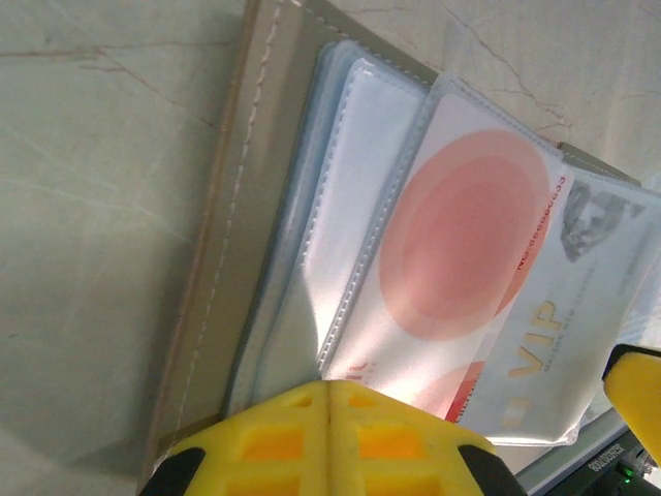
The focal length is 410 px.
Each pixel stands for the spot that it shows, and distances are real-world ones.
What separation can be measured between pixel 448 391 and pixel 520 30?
3.89 inches

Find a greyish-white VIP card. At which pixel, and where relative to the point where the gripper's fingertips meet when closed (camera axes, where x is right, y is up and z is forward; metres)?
[553,331], offset (0.072, 0.009, 0.036)

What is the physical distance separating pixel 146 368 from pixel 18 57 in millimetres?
52

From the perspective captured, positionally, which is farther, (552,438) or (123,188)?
(552,438)

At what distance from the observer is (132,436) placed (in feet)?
0.25

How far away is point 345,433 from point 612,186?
107 mm

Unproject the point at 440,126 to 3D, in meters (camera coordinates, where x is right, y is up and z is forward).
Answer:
(0.023, 0.024, 0.080)

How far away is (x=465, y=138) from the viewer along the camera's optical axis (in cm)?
8.5

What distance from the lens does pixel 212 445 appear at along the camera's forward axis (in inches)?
2.49

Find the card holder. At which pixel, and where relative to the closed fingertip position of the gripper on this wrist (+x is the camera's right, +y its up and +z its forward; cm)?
(222,259), offset (-1.9, 3.3, -2.2)

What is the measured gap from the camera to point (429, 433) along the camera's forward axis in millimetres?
66

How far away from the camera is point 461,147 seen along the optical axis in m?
0.09

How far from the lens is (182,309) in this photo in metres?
0.07

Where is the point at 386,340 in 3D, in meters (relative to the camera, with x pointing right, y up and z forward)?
(0.015, -0.021, 0.095)

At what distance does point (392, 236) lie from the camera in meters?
0.09

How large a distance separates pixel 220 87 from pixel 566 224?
0.10 meters

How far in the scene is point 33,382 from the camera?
0.212 feet

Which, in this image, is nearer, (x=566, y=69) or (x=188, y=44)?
(x=188, y=44)

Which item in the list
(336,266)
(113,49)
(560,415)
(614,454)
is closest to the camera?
(113,49)
